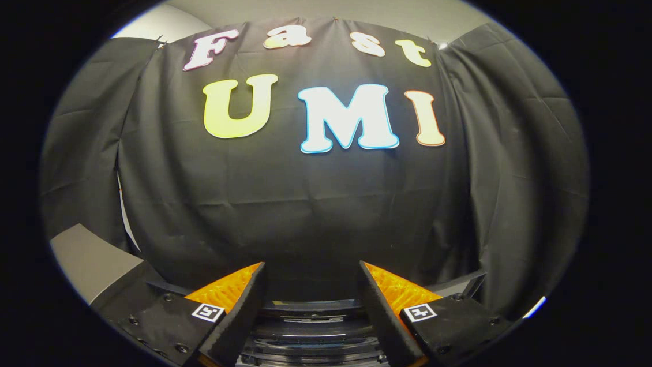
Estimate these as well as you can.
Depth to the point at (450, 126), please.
Depth: 70.5 centimeters.
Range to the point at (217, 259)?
Maybe 64.7 centimeters.
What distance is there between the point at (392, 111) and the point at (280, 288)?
Somewhere around 96.0 centimeters.
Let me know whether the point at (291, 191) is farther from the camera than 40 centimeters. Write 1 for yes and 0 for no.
1
